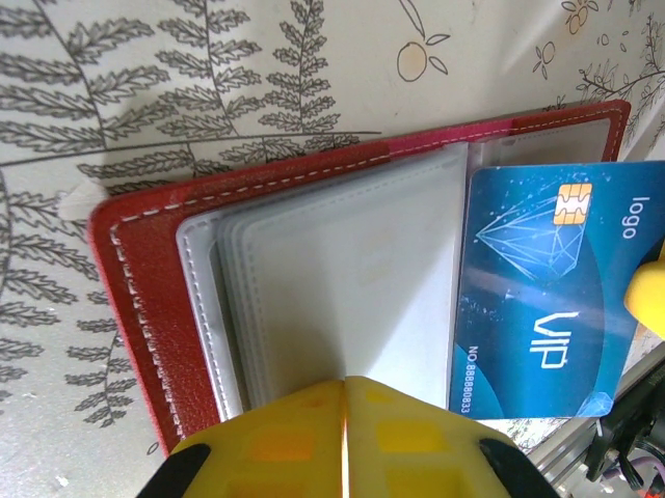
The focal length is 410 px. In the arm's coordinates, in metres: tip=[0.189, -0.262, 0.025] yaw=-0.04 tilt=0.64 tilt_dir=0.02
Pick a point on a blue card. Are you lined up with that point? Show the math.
Blue card: pixel (540, 300)
Going straight down, the gripper lands at: (314, 369)
Gap right in the image ≈ 0.063 m
Gap up in the image ≈ 0.008 m
Image right, in the arm's axes = (cos(yaw), sin(yaw)) = (cos(-0.04), sin(-0.04)) = (0.999, -0.040)
Image up, in the arm's axes = (-sin(yaw), cos(yaw)) = (0.040, 0.999)
Move = gap right × image right + gap up × image up = 0.063 × (0.999, -0.040) + 0.008 × (0.040, 0.999) = (0.063, 0.005) m
Goal = tip + move = (0.189, -0.262) + (0.063, 0.005) = (0.252, -0.257) m
Distance to move = √(0.063² + 0.005²) = 0.063 m
Lined up (within 0.02 m)? 0.063 ≥ 0.02, so no
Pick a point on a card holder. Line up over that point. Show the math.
Card holder: pixel (135, 271)
Going straight down, the gripper lands at: (314, 369)
Gap right in the image ≈ -0.035 m
Gap up in the image ≈ 0.042 m
Image right, in the arm's axes = (cos(yaw), sin(yaw)) = (cos(-0.04), sin(-0.04)) = (0.999, -0.040)
Image up, in the arm's axes = (-sin(yaw), cos(yaw)) = (0.040, 0.999)
Move = gap right × image right + gap up × image up = -0.035 × (0.999, -0.040) + 0.042 × (0.040, 0.999) = (-0.033, 0.043) m
Goal = tip + move = (0.189, -0.262) + (-0.033, 0.043) = (0.156, -0.219) m
Distance to move = √((-0.033)² + 0.043²) = 0.054 m
Lined up already (within 0.02 m)? 0.054 ≥ 0.02, so no
